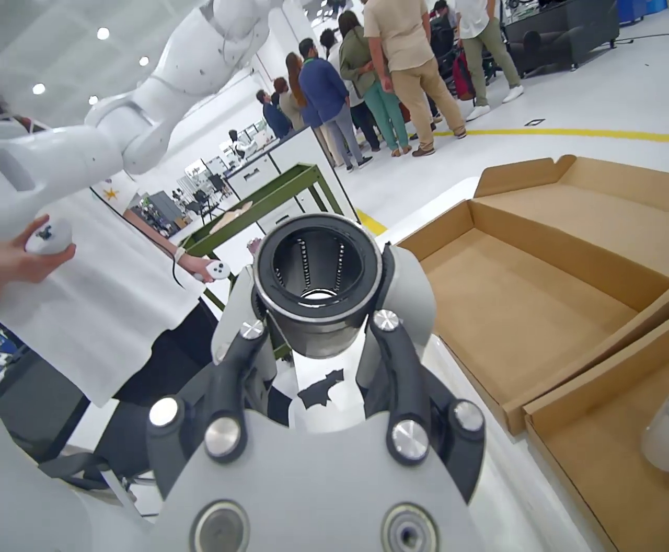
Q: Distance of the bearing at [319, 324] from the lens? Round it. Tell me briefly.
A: It's roughly 4 inches from the lens.
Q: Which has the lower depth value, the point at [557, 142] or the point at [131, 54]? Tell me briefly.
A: I'd say the point at [557, 142].
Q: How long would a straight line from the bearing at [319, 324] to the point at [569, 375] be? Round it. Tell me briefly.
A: It comes to 10 inches.
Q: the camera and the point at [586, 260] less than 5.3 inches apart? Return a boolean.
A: false
